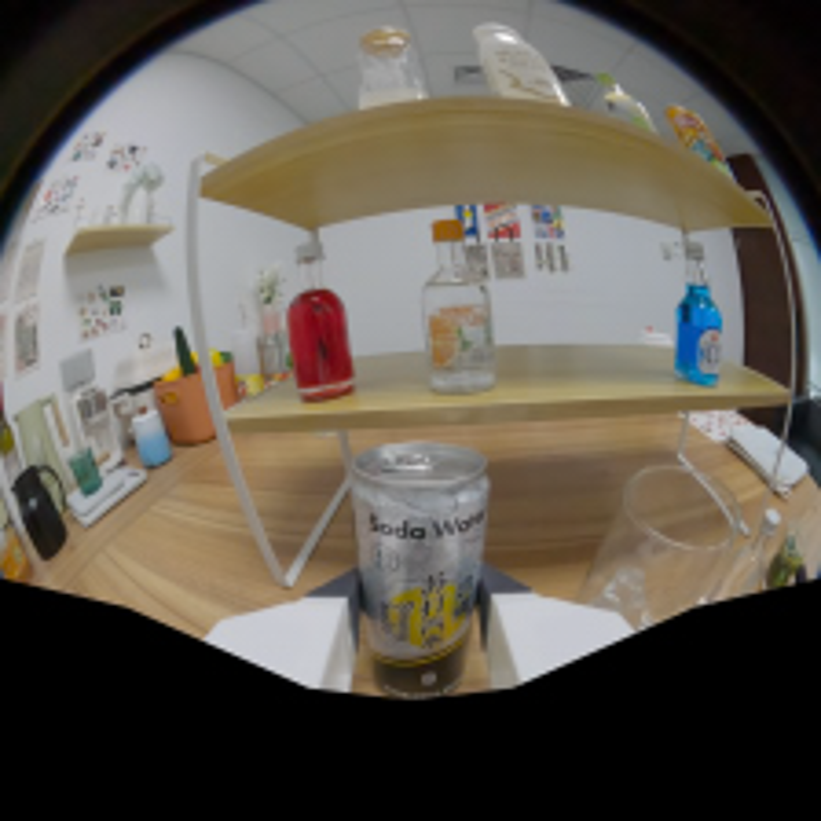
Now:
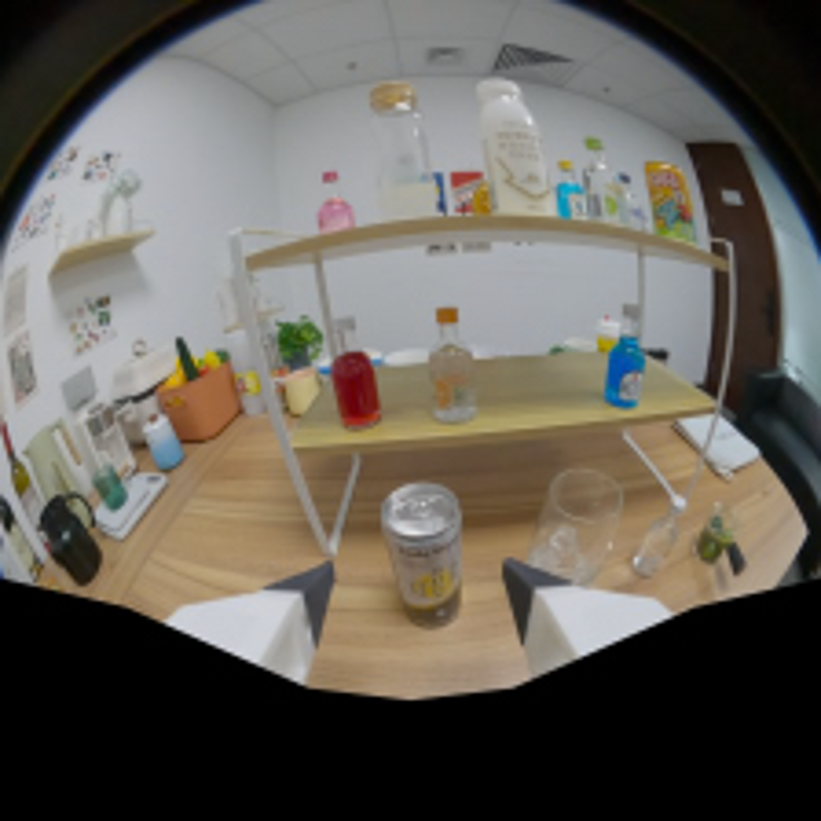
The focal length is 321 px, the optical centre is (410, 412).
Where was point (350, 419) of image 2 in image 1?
[309, 385]
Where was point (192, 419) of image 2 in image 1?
[185, 418]
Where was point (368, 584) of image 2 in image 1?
hidden
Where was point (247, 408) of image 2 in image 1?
hidden
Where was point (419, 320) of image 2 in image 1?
hidden
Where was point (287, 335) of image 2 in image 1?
hidden
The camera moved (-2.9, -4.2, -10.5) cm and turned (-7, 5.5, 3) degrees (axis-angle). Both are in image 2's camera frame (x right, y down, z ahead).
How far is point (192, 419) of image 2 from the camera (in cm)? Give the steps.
In image 1: (185, 418)
Lens distortion: too large to triangulate
Estimated depth ~ 61.2 cm
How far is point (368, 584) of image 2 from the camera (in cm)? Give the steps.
In image 1: hidden, so can't triangulate
Estimated depth ~ 30.8 cm
